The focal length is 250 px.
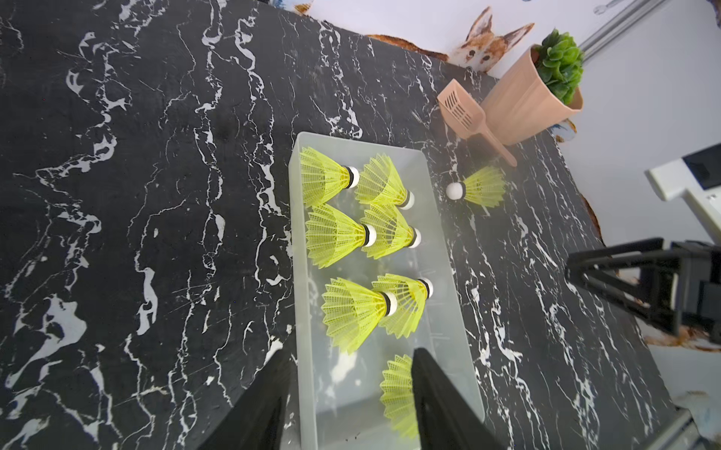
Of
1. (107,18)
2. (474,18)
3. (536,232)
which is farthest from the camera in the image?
(474,18)

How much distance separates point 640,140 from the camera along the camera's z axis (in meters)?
0.540

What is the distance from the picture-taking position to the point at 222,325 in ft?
0.765

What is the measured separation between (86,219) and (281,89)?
251 millimetres

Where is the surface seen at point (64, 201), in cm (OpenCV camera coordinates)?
(-24.9, -1.5, 21.7)

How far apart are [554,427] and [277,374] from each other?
45.8 cm

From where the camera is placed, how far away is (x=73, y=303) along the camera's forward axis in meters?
0.199

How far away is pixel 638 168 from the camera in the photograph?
0.540 metres

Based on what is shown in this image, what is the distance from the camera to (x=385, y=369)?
276 millimetres

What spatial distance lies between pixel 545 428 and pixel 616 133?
60.9 centimetres

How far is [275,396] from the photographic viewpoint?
7.7 centimetres

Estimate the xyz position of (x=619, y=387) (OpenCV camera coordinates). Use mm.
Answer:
(451, 265, 424)

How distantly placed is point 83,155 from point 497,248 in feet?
1.737

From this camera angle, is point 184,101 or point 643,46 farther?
point 643,46

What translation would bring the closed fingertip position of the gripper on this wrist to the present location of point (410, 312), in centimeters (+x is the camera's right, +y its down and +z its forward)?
(6.1, 4.2, 17.2)

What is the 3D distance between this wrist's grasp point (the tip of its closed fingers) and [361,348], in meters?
0.196

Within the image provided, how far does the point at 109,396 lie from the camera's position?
0.190 m

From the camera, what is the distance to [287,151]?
1.048ft

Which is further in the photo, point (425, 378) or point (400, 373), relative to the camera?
point (400, 373)

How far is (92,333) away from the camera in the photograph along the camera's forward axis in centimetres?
19.8

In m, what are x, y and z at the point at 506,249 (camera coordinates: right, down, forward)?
(0.258, 0.048, 0.423)

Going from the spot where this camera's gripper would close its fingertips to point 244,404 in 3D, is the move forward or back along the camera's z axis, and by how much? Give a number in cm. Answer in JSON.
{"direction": "back", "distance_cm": 2.7}

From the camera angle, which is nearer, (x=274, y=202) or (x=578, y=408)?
(x=274, y=202)

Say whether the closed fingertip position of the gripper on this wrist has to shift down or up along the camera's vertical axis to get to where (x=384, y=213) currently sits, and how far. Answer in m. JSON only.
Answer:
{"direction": "up", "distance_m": 0.058}

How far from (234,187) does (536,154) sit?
0.628 m

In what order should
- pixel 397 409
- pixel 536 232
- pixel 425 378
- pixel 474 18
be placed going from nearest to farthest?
1. pixel 425 378
2. pixel 397 409
3. pixel 536 232
4. pixel 474 18

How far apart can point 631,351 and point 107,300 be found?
0.793 m
